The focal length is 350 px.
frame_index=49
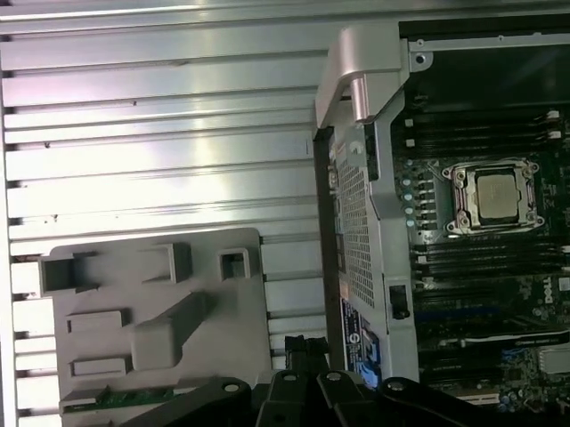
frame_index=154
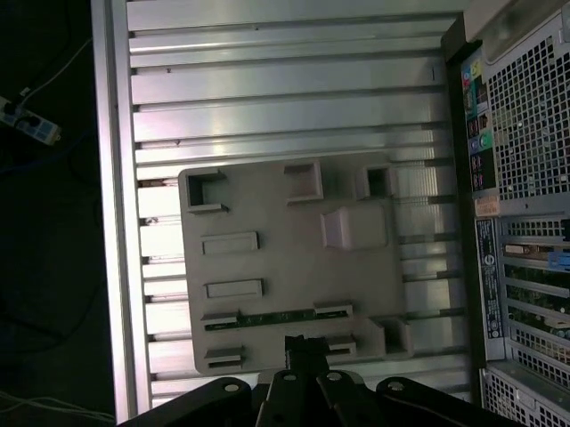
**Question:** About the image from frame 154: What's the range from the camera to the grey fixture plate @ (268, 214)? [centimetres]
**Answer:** The depth is 35.7 cm.

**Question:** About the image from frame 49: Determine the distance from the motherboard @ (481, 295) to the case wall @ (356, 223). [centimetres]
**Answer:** approx 18.8 cm

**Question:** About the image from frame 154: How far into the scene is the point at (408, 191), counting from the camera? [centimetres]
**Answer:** Its depth is about 36.9 cm.

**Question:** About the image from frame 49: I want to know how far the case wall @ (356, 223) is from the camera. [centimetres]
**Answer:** Approximately 26.5 cm.

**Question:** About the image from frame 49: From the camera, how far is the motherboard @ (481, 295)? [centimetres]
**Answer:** The motherboard @ (481, 295) sits about 35.6 cm away.

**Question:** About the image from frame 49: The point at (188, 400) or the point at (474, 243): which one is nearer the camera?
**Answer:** The point at (188, 400) is in front.

